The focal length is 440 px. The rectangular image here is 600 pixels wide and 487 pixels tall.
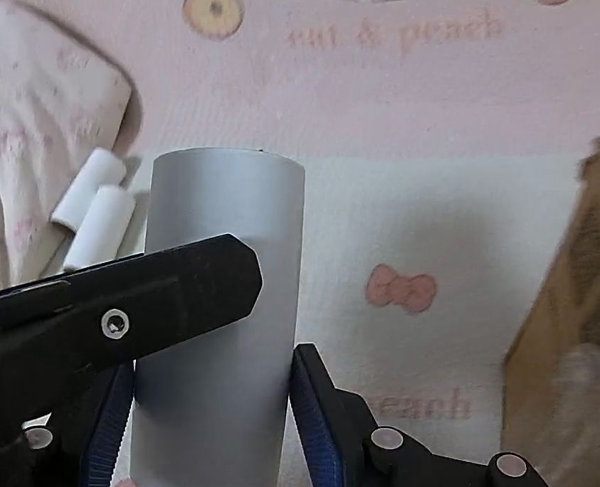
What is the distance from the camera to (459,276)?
312 millimetres

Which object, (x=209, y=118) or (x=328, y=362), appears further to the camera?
(x=209, y=118)

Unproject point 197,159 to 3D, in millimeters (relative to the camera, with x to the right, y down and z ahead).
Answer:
(-26, -22, 109)

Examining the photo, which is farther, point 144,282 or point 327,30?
point 327,30

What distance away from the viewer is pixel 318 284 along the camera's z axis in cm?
32.9

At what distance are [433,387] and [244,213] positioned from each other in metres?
0.218

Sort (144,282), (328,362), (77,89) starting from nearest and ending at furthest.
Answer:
(144,282)
(328,362)
(77,89)

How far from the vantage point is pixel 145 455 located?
10.2 cm

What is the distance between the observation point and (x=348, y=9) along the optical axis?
422 millimetres

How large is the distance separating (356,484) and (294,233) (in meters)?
0.065

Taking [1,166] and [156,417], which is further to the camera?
[1,166]

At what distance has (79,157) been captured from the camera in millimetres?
411

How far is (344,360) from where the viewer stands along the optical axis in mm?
292

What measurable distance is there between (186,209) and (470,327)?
245 millimetres

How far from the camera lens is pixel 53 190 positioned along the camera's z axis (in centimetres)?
38.7

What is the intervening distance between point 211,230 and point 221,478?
64mm

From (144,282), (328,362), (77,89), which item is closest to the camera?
(144,282)

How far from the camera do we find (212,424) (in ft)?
0.326

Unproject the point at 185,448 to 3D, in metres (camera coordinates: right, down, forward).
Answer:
(-0.027, 0.052, 0.099)

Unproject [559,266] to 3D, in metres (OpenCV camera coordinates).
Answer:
(0.120, 0.010, 0.174)

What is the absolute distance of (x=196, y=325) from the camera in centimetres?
8.5

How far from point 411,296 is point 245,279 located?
0.772 feet

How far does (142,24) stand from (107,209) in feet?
0.674
